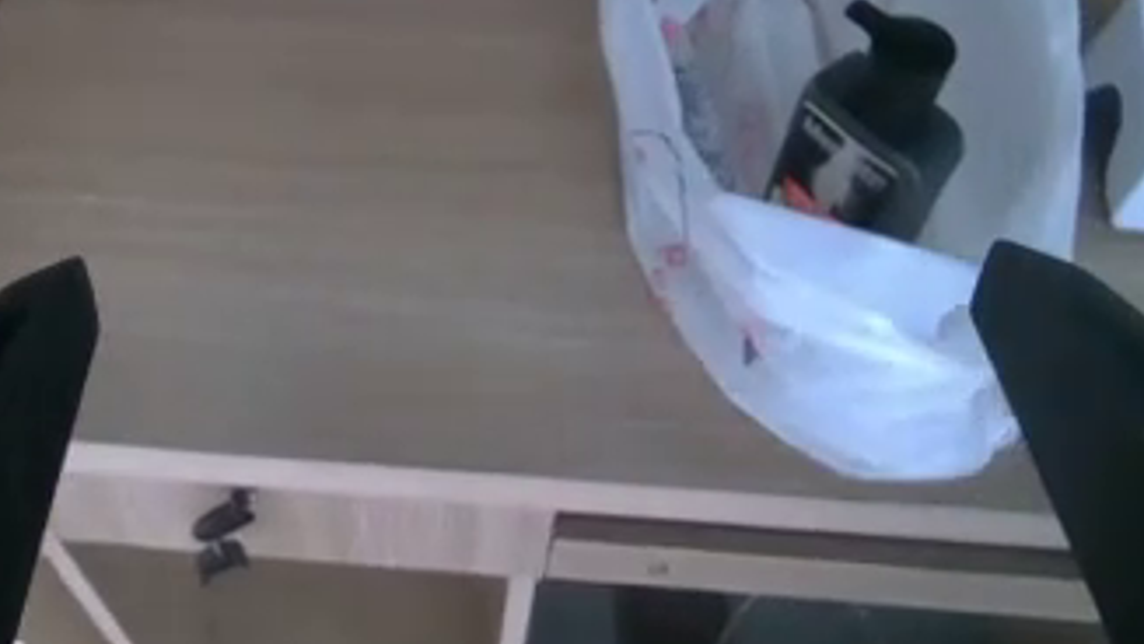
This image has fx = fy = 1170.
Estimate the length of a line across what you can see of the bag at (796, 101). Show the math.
Real size ≈ 18.6 cm
Opposite edges: (617, 101), (1079, 101)
Size in pixels = 1079 − 617 = 462 px
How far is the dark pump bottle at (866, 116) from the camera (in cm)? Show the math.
Real size ≈ 6.4 cm
Opposite edges: (803, 95), (959, 147)
Size in pixels = √((959 − 803)² + (147 − 95)²) = 164 px
Distance = focal length × real size ÷ size in pixels = 1170 × 6.4 ÷ 164 = 45.7 cm
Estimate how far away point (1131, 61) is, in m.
0.554
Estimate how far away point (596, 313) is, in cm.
53.3
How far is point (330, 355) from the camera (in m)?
0.522
